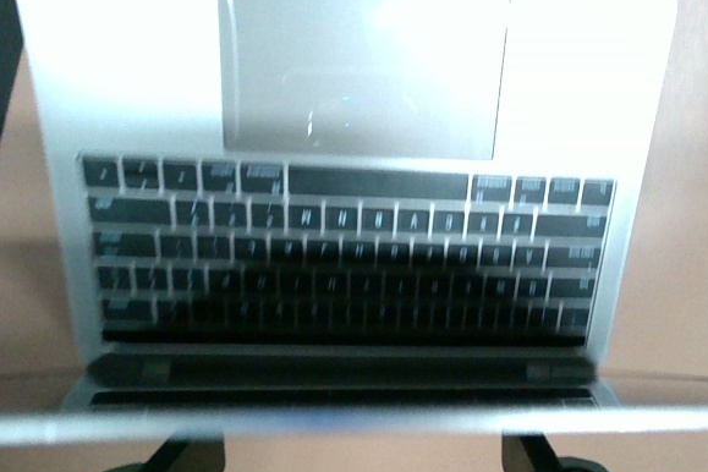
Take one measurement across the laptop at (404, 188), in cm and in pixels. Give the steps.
Real span ≈ 30.3 cm
Opposite edges: (47, 159), (634, 207)
Apparent span = √((634 - 47)² + (207 - 159)²) = 589 px
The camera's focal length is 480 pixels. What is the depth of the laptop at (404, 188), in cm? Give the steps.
Depth = focal length · real span / apparent span = 480 · 30.3 / 589 = 24.7 cm
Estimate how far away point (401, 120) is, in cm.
23.5
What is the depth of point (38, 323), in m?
0.26
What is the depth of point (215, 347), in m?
0.26
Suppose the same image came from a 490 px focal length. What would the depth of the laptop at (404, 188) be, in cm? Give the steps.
Depth = focal length · real span / apparent span = 490 · 30.3 / 589 = 25.2 cm
